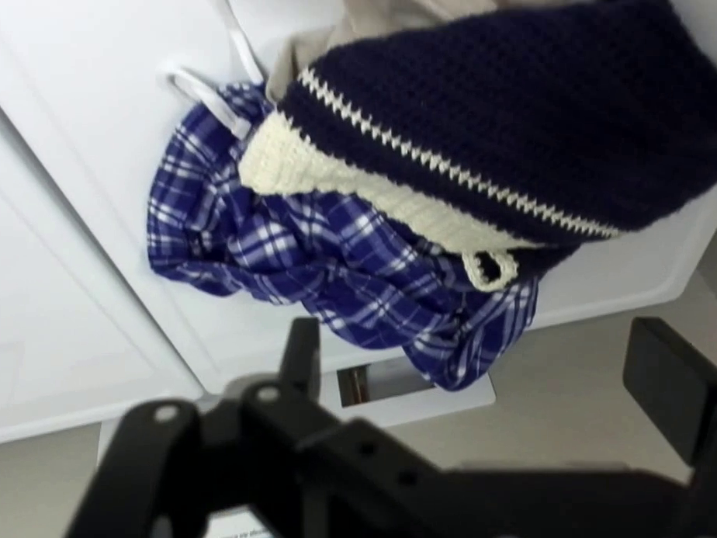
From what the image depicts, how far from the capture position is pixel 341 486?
0.288ft

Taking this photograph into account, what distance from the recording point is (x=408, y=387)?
0.812 metres

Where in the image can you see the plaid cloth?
(361, 282)

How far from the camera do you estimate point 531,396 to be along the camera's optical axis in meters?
0.777

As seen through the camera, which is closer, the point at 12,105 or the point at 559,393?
the point at 12,105

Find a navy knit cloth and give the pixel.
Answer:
[508,110]

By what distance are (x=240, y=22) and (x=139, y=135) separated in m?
0.123

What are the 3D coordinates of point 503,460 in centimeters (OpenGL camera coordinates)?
(18.9, -24.9, -73.5)

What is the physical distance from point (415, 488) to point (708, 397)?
0.260 feet

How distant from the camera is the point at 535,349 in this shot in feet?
2.667

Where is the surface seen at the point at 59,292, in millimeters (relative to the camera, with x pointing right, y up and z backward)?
(-301, -24, -575)

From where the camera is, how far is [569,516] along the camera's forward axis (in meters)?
0.085

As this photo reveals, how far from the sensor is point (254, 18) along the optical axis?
389 millimetres

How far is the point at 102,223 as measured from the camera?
0.508m

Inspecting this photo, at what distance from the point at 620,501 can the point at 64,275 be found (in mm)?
572

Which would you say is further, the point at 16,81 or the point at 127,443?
the point at 16,81

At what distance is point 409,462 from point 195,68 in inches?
15.18

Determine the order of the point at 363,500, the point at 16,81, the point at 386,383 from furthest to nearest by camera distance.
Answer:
the point at 386,383 → the point at 16,81 → the point at 363,500

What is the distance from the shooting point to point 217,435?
111 mm
